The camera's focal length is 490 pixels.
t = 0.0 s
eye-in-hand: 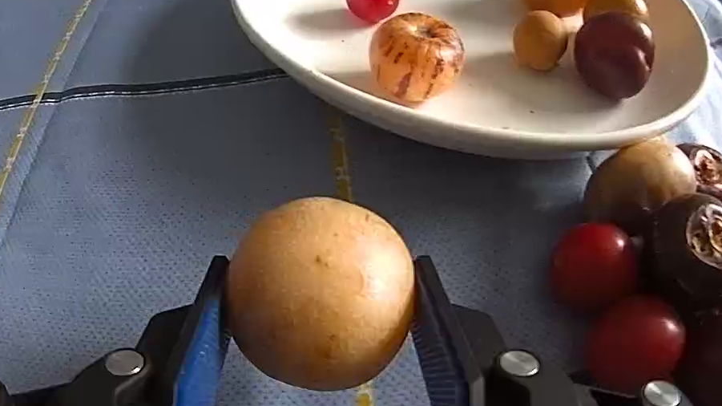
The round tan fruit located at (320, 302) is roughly 4.1 cm across.
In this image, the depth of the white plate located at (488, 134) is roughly 15.0 cm.
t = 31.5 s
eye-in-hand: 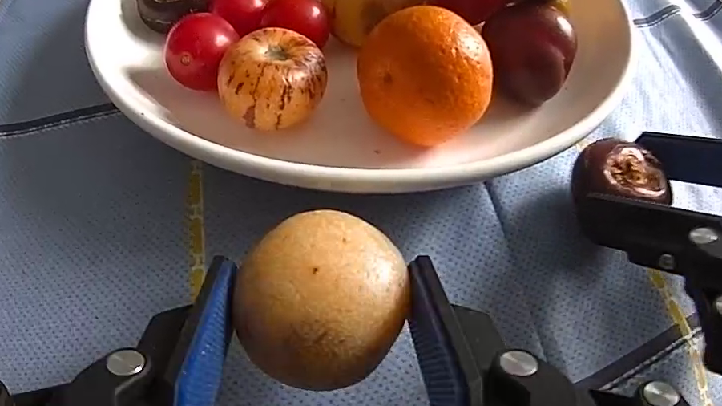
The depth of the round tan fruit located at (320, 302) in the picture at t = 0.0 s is 9.6 cm.
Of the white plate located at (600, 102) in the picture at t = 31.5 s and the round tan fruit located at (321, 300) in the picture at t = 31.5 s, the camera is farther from the white plate.
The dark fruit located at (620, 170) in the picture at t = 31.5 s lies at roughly 14.9 cm from the camera.
